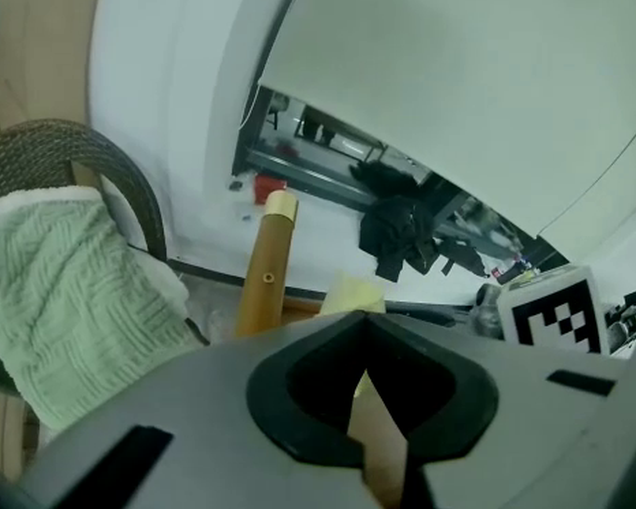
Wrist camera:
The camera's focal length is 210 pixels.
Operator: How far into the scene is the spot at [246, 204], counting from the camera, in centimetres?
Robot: ~68.9 cm
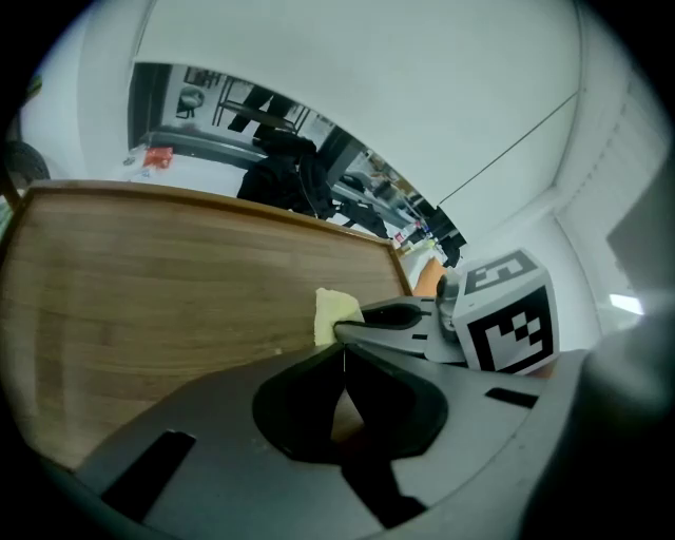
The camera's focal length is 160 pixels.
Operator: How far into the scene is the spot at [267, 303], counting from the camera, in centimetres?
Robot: ~15.0 cm
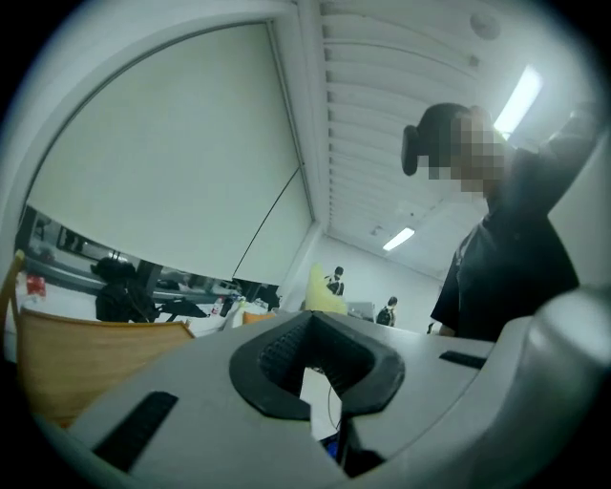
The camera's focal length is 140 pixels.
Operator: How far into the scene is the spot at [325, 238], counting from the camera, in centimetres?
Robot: ~416.8 cm
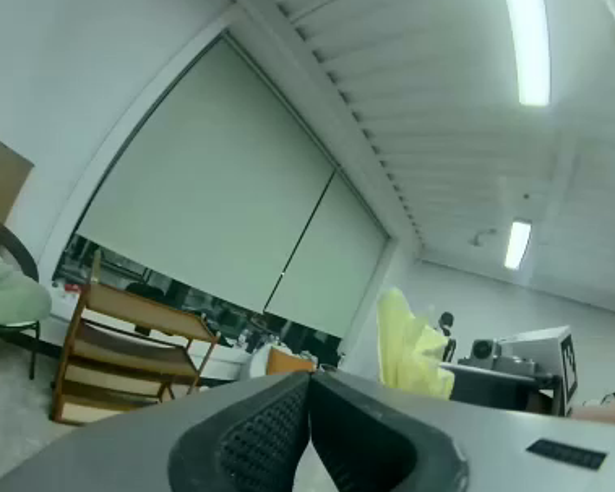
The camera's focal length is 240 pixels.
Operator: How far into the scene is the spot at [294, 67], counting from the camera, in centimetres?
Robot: ~172.3 cm
